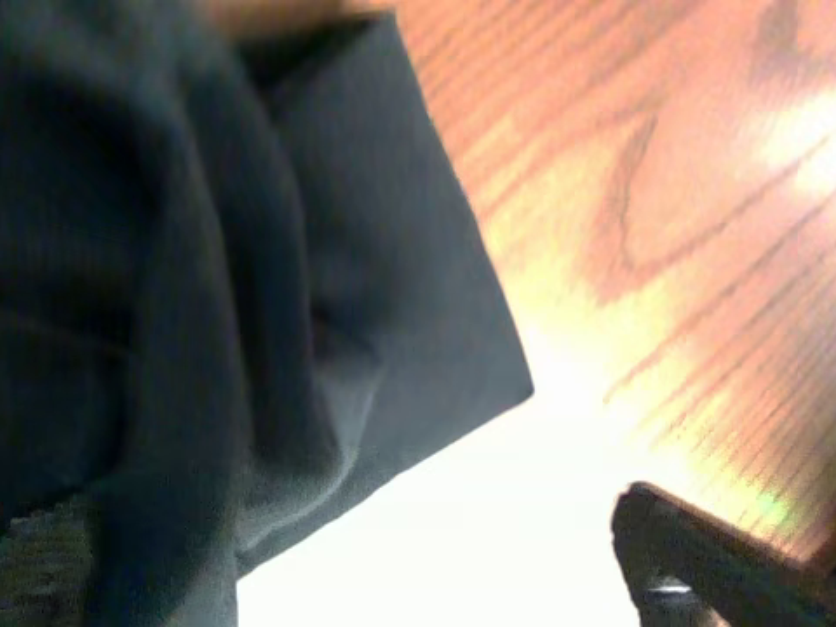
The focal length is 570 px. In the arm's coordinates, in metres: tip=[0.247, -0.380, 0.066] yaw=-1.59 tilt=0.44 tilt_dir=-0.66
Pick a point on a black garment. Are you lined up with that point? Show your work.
Black garment: at (152, 307)
Where the gripper would land: (296, 422)
Error right in the picture ≈ -0.035 m
Error up in the picture ≈ 0.030 m
Picture right, in the arm's axes = (cos(yaw), sin(yaw)) = (cos(-1.59), sin(-1.59)) = (-0.019, -1.000)
Picture up, in the arm's axes = (-sin(yaw), cos(yaw)) = (1.000, -0.019)
Move = error right · picture right + error up · picture up = -0.035 · (-0.019, -1.000) + 0.030 · (1.000, -0.019) = (0.031, 0.034) m
New position = tip + move = (0.247, -0.380) + (0.031, 0.034) = (0.278, -0.346) m
Distance to move = √(0.031² + 0.034²) = 0.046 m
Lined up (within 0.02 m)? 0.046 ≥ 0.02, so no
